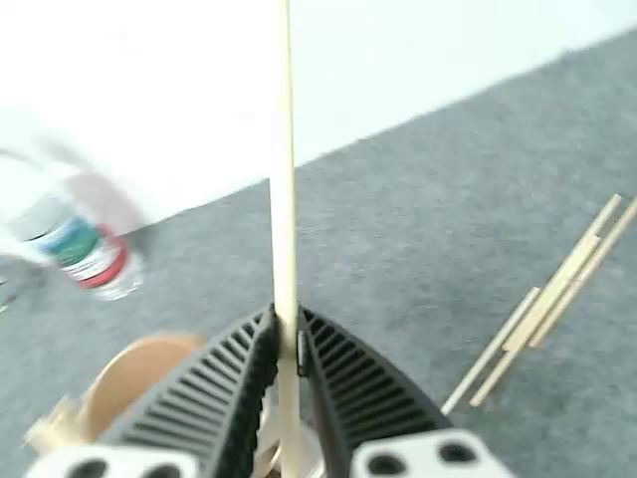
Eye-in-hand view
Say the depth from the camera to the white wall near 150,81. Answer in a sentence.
The white wall near 150,81 sits 16.2 inches from the camera.
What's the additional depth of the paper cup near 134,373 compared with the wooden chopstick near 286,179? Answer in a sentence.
From the camera, the paper cup near 134,373 is more distant than the wooden chopstick near 286,179 by 4.9 inches.
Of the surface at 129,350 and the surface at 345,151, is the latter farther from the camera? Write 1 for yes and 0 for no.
1
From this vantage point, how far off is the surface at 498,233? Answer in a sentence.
The camera sees the surface at 498,233 at a depth of 16.9 inches.
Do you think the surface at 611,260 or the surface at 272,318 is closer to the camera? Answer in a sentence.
Depth-wise, of the surface at 611,260 and the surface at 272,318, the nearer is the surface at 272,318.
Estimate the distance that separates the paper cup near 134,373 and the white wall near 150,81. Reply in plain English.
Straight-line distance, the paper cup near 134,373 to the white wall near 150,81: 11.1 inches.
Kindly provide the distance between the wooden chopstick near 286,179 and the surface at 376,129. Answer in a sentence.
The vector from the wooden chopstick near 286,179 to the surface at 376,129 has a length of 17.7 inches.
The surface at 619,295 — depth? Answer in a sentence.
Seen from the camera, the surface at 619,295 lies at a depth of 14.6 inches.
